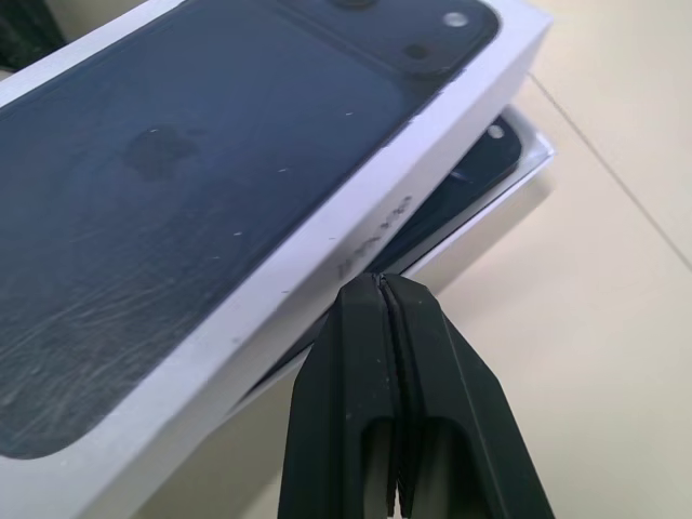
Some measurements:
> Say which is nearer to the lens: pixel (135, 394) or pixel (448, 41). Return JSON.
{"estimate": "pixel (135, 394)"}
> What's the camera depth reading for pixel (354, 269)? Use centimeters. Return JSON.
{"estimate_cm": 10.3}
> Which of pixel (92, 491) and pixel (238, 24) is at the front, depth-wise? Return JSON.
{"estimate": "pixel (92, 491)"}
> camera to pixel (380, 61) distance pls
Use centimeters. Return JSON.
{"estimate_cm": 11.0}
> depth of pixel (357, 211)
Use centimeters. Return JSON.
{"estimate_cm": 9.0}
